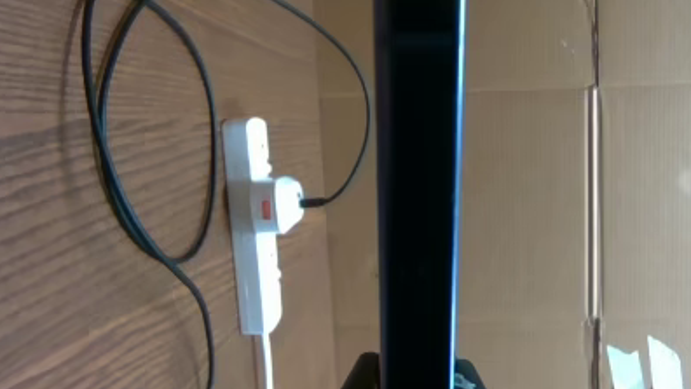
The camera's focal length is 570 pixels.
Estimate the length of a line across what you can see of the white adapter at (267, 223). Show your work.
Physical size ≈ 20.6 cm
Opposite edges: (257, 119), (277, 325)
Apparent size = √((277 − 257)² + (325 − 119)²) = 207 px
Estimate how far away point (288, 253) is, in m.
0.708
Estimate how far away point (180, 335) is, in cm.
42.1
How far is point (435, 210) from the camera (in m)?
0.063
